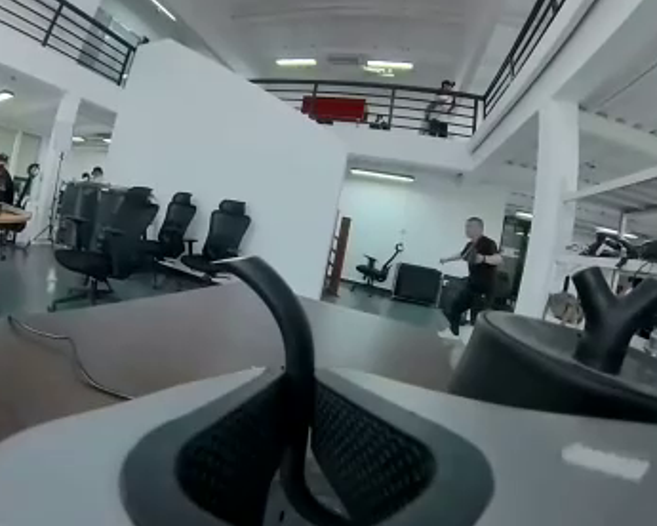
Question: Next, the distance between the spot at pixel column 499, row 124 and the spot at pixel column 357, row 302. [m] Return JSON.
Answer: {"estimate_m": 3.004}

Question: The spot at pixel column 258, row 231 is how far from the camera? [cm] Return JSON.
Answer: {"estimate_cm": 300.6}

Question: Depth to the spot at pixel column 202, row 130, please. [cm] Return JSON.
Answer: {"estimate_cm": 301.0}

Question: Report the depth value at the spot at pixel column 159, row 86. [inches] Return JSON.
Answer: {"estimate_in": 123.3}

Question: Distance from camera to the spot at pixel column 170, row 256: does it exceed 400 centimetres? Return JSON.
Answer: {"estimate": false}

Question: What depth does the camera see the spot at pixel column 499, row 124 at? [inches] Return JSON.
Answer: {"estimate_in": 108.9}

